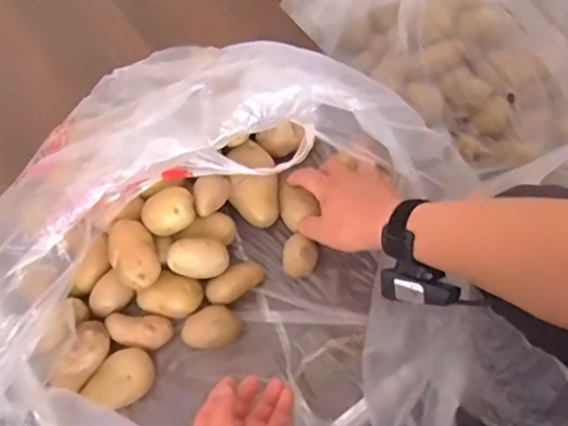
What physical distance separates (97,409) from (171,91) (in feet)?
1.064

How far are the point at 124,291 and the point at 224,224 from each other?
0.434ft

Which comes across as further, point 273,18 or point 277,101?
point 273,18

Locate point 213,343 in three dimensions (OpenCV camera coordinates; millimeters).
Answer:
(-75, 139, 605)

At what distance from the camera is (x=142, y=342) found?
2.001ft

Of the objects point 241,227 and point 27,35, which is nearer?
point 241,227

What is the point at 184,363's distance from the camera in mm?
626

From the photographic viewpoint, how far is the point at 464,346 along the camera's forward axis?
530 millimetres

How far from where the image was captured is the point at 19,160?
0.787 metres

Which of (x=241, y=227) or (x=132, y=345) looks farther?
(x=241, y=227)

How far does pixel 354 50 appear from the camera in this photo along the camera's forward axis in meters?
0.938

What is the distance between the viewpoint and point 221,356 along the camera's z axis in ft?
2.042

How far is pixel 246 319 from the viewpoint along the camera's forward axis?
647 mm

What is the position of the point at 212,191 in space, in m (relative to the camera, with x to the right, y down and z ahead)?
(-0.080, -0.025, 0.638)

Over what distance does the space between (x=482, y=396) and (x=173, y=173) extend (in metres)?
0.391

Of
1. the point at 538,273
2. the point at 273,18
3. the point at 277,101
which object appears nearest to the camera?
the point at 538,273

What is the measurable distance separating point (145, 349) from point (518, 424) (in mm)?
374

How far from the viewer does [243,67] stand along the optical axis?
21.67 inches

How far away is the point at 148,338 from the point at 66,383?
0.095 meters

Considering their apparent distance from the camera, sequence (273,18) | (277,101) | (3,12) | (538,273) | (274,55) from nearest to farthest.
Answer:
1. (538,273)
2. (277,101)
3. (274,55)
4. (273,18)
5. (3,12)

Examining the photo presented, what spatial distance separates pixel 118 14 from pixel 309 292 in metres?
0.531

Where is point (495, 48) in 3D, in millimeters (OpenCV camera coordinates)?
(315, -244, 837)

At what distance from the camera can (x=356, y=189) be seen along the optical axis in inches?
23.64
